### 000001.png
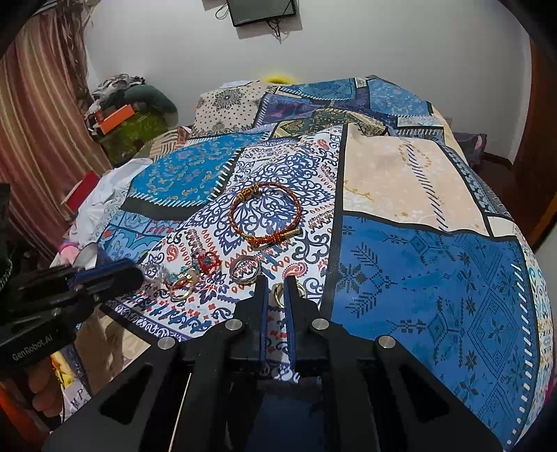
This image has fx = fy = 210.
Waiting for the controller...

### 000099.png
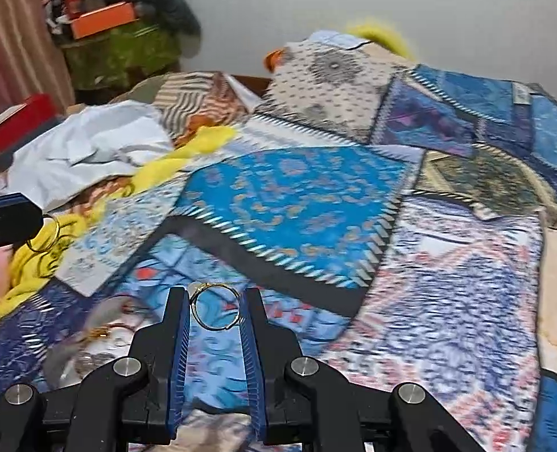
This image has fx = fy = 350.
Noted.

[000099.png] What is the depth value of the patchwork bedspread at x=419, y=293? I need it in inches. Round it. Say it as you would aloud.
Ten inches

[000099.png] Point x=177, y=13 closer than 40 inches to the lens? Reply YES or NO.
NO

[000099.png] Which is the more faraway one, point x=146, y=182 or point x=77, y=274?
Point x=146, y=182

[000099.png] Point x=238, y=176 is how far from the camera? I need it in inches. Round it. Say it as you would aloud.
Fifteen inches

